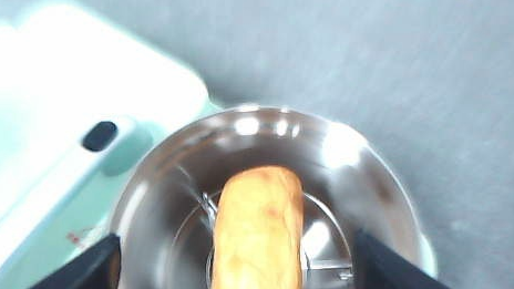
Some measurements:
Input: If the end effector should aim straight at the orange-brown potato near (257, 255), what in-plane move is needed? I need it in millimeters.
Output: For the TCP to aim directly at the orange-brown potato near (257, 255), the required in-plane correction is 11 millimeters right and 73 millimeters down.
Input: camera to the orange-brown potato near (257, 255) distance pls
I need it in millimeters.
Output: The orange-brown potato near (257, 255) is at a depth of 243 millimeters.
